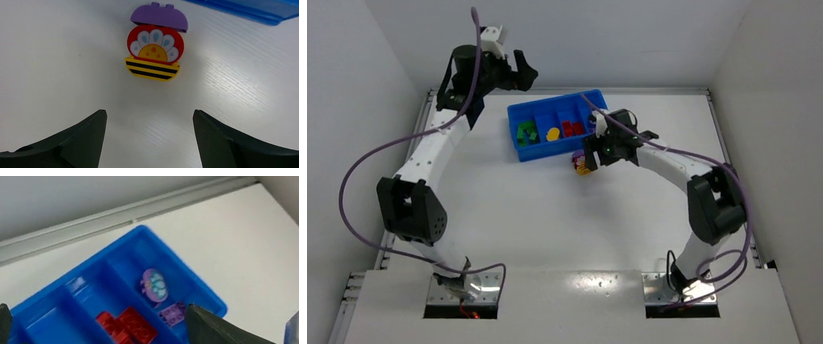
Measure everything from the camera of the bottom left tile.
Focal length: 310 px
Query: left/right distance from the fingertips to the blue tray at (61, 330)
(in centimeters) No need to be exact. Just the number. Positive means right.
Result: -7
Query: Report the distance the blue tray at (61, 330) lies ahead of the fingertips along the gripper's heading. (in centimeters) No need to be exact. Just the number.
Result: 16
